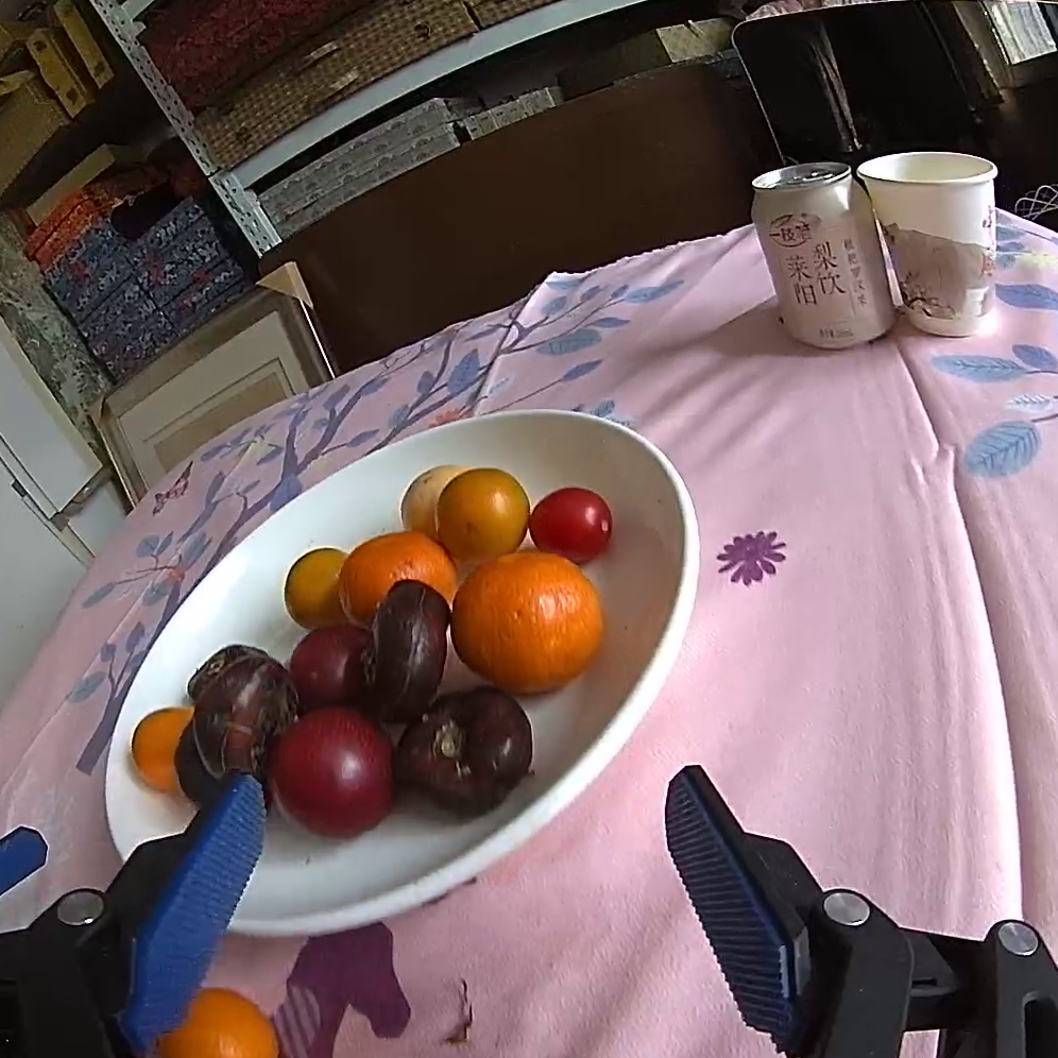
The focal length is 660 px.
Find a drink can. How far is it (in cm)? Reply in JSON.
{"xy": [814, 220], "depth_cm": 23.3}
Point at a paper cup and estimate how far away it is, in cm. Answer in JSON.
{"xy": [932, 201], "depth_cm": 19.0}
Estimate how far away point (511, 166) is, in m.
0.888
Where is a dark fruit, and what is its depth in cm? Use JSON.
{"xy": [465, 752], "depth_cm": 17.7}
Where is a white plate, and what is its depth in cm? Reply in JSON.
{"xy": [306, 886], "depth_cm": 18.7}
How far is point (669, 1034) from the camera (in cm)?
12.4
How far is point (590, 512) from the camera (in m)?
0.230
